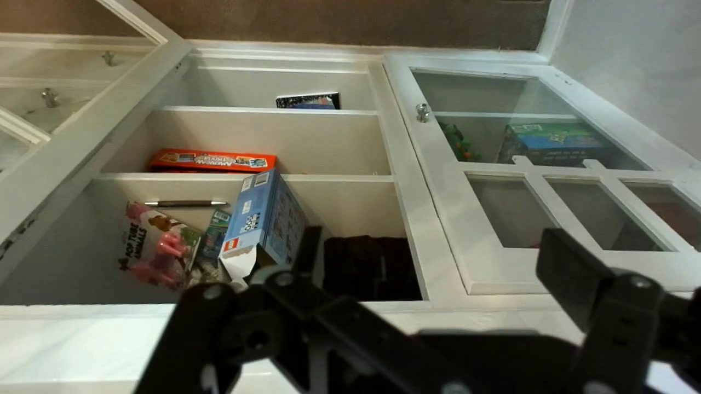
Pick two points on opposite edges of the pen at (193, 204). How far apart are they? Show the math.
Actual span ~ 14.2 cm
Opposite edges: (144, 204), (228, 204)
Apparent span = 228 - 144 = 84 px
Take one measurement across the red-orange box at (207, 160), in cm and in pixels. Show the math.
Actual span ~ 26.9 cm
Opposite edges: (152, 160), (275, 161)
Apparent span = sqrt((275 - 152)**2 + (161 - 160)**2) = 123 px
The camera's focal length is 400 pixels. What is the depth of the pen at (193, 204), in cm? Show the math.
Distance from the camera = focal length * actual span / apparent span = 400 * 14.2 / 84 = 67.6 cm
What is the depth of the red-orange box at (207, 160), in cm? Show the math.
Distance from the camera = focal length * actual span / apparent span = 400 * 26.9 / 123 = 87.5 cm
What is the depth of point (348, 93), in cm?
118.3
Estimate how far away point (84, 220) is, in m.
0.656
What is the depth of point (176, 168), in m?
0.886
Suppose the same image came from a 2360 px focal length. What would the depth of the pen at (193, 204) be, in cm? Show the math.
Distance from the camera = focal length * actual span / apparent span = 2360 * 14.2 / 84 = 399.0 cm
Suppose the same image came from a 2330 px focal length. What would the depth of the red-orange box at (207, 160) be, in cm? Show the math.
Distance from the camera = focal length * actual span / apparent span = 2330 * 26.9 / 123 = 509.6 cm
